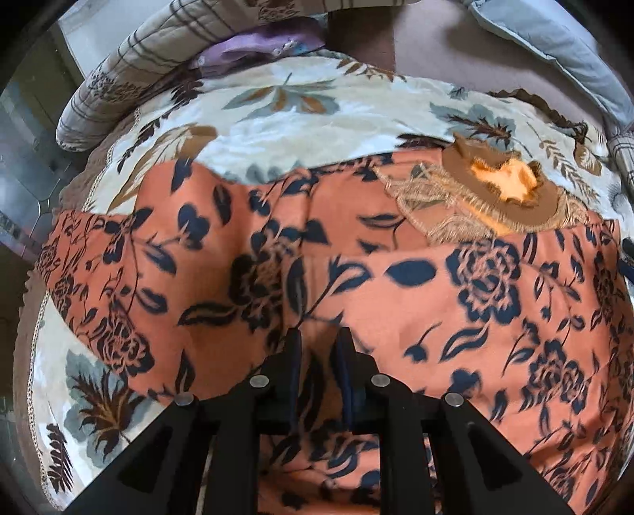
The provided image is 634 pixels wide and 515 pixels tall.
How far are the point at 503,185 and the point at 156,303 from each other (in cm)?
29.6

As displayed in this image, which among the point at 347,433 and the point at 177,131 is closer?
the point at 347,433

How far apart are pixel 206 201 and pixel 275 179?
0.073 metres

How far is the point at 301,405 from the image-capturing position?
11.5 cm

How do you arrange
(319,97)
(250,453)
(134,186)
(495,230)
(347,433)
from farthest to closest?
(319,97) → (134,186) → (495,230) → (347,433) → (250,453)

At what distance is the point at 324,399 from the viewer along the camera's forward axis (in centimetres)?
11.7

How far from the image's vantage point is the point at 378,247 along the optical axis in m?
0.157

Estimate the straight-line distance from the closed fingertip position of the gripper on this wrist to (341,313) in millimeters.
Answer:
19

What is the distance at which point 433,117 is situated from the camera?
23.3cm

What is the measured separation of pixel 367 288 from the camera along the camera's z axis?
5.47 inches

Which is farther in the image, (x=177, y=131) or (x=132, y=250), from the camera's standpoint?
(x=177, y=131)

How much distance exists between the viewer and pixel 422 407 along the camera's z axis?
68mm

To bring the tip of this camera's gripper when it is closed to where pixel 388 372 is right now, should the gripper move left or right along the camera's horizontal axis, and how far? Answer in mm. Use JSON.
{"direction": "right", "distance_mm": 41}

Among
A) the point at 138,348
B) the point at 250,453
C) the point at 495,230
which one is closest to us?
the point at 250,453

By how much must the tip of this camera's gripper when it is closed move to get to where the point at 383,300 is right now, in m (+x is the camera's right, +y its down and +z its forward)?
(0.039, -0.019, 0.007)

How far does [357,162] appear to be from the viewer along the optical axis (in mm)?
189

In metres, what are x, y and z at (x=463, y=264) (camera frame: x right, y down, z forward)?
(0.099, -0.005, 0.141)

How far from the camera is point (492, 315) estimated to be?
0.126 m

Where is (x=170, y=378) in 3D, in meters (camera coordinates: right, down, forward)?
(-0.090, 0.066, 0.121)

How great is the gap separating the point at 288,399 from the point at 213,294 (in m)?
0.087

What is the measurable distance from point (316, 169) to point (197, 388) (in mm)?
180

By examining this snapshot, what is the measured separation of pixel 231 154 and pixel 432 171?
0.623 feet

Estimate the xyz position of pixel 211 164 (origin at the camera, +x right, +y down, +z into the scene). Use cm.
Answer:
(-10.3, -10.7, 20.8)

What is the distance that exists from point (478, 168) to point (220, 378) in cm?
26.9

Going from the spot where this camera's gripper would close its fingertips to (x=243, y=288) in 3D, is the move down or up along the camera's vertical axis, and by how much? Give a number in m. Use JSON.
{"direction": "up", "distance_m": 0.025}

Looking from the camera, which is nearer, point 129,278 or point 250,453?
point 250,453

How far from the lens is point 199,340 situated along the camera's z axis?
0.412ft
